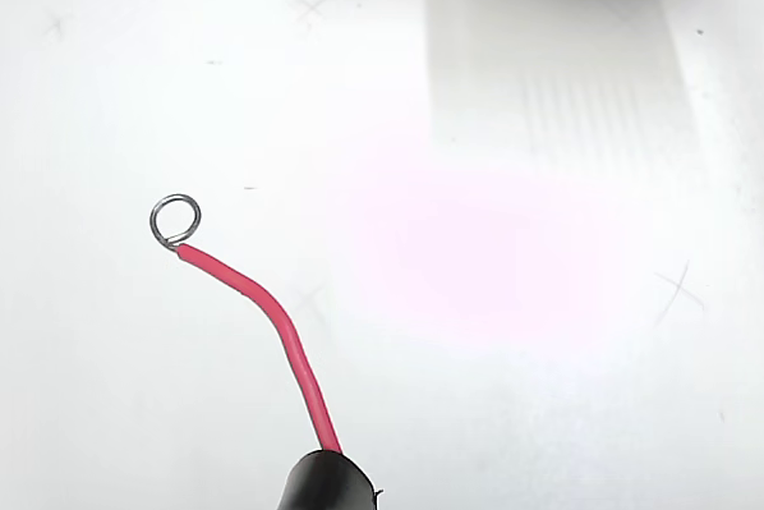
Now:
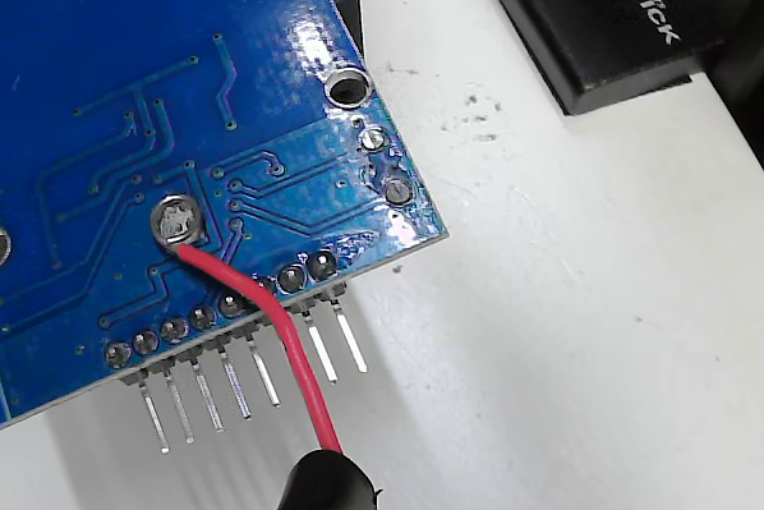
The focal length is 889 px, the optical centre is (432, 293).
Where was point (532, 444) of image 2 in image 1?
[760, 150]
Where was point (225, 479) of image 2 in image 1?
[554, 91]
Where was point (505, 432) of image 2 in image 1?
[745, 137]
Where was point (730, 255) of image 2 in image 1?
out of view
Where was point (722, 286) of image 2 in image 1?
out of view
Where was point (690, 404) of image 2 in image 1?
out of view
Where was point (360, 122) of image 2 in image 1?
out of view
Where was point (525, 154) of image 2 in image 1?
out of view
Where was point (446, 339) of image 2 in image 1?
[721, 76]
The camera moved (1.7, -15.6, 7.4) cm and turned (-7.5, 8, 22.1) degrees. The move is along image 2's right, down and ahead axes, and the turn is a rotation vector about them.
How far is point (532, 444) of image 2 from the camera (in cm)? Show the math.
Match in image 1: (760, 150)
Lens distortion: too large to triangulate
Depth by eye ≈ 21.2 cm
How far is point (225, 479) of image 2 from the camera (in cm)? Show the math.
Match in image 1: (554, 91)
Lens distortion: too large to triangulate
Depth by eye ≈ 20.9 cm
